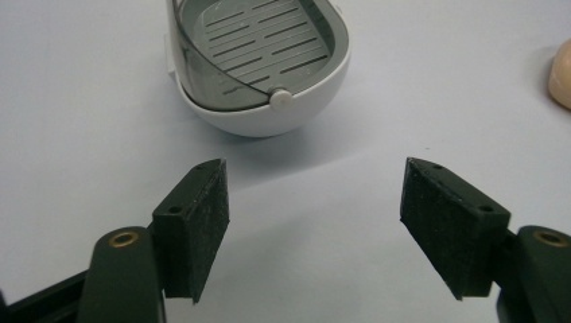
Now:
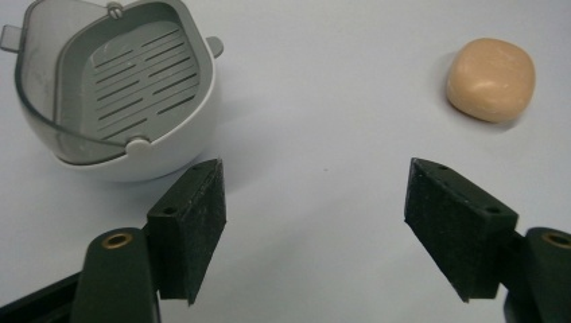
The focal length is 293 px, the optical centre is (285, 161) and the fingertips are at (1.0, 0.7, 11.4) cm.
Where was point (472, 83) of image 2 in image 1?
out of view
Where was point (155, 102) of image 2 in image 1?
[276, 62]
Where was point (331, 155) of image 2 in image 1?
[432, 135]
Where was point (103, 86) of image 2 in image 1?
[217, 44]
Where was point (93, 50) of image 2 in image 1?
[204, 8]
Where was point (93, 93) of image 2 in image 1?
[208, 49]
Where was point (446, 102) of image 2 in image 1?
[546, 96]
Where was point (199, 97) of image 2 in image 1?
[337, 59]
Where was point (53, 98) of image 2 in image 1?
[180, 44]
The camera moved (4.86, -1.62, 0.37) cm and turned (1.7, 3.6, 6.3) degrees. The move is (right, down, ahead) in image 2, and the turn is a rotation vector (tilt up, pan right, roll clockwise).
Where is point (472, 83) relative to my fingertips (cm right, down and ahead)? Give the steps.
Same point in image 1: out of view, so can't triangulate
Depth by eye ≈ 20.7 cm
Right of the camera = (x − centre x) × depth ÷ focal length = (472 − 285) × 20.7 ÷ 293 = 13.2 cm
Down from the camera = (y − centre y) × depth ÷ focal length = (83 − 161) × 20.7 ÷ 293 = -5.5 cm
From the fingertips = (right, down, depth) − fingertips = (13.2, -5.5, 20.7) − (1.0, 0.7, 11.4) = (12.2, -6.2, 9.3) cm
Would the fingertips close on that exact spot? no
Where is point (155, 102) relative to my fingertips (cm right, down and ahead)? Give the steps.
Same point in image 1: (276, 62)
Lens distortion: small
With the camera's turn undone = (276, 62) rotated by (-1.7, -3.6, -6.3) degrees = (247, 74)
Shift in x = 247 − 155 = 92 px
Pixels from centre = 247 − 285 = -38 px
Depth = (focal length × move right − pixels from centre × move ahead) ÷ shift = (293 × 4.86 − (-38) × 0.37) ÷ 92 = (1423.98 − (-14.06)) ÷ 92 = 1438.04 ÷ 92 = 15.6 cm
Right of the camera = (x − centre x) × depth ÷ focal length = (155 − 285) × 15.6 ÷ 293 = -6.9 cm
Down from the camera = (y − centre y) × depth ÷ focal length = (102 − 161) × 15.6 ÷ 293 = -3.1 cm
From the fingertips = (right, down, depth) − fingertips = (-6.9, -3.1, 15.6) − (1.0, 0.7, 11.4) = (-7.9, -3.8, 4.2) cm
Would the fingertips close on that exact spot? no
